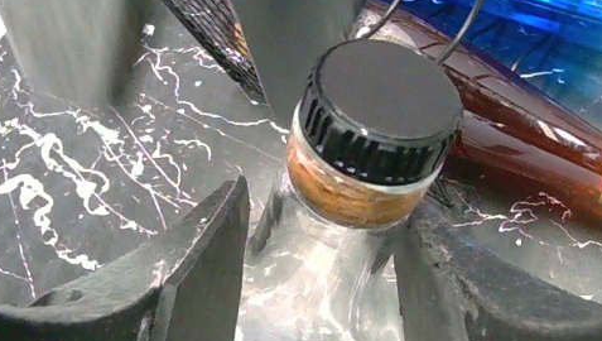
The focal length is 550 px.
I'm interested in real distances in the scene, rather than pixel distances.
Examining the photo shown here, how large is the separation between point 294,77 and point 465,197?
201 mm

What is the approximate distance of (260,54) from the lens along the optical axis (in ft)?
0.502

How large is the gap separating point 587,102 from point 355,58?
0.894 ft

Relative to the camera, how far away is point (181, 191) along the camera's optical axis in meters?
0.405

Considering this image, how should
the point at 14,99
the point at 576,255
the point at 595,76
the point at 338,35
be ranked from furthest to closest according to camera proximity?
1. the point at 14,99
2. the point at 595,76
3. the point at 576,255
4. the point at 338,35

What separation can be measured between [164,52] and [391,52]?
1.351ft

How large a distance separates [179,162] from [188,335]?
0.339m

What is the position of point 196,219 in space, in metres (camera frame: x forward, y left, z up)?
(0.117, 0.022, -0.010)

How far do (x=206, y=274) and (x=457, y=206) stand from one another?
0.247 meters

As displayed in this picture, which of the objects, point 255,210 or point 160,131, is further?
point 160,131

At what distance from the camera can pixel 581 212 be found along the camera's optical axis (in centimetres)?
29.2

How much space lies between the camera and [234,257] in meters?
0.125

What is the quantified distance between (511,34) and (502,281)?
312 mm

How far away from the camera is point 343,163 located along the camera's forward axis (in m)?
0.092

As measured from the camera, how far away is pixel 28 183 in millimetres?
472

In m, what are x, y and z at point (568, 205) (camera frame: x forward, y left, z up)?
(0.296, -0.148, -0.019)

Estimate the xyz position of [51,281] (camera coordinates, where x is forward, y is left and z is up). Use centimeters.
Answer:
(41.6, 18.3, -8.1)

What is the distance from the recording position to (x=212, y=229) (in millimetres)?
109

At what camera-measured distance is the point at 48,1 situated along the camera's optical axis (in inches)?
2.72

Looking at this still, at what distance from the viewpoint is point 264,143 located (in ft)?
1.295

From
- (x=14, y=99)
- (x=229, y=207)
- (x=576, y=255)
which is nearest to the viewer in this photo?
(x=229, y=207)

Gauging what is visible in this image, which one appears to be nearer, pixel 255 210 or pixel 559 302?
pixel 559 302

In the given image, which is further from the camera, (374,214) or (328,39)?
(328,39)
